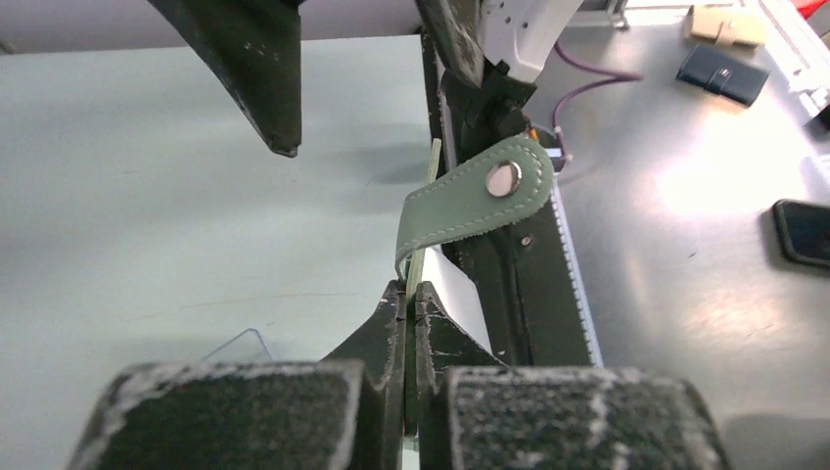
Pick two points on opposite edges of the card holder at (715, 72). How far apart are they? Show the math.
Real size: about 10.4 cm
Edge pixels: (686, 60), (760, 89)
Apparent size = sqrt((760 - 686)^2 + (89 - 60)^2) = 79 px
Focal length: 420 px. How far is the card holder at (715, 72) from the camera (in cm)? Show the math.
Depth = focal length * real size / apparent size = 420 * 10.4 / 79 = 55.3 cm
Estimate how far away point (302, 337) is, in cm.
43.0
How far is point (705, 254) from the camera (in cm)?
47.0
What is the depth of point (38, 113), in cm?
58.9
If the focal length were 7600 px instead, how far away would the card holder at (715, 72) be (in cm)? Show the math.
Depth = focal length * real size / apparent size = 7600 * 10.4 / 79 = 1000.5 cm
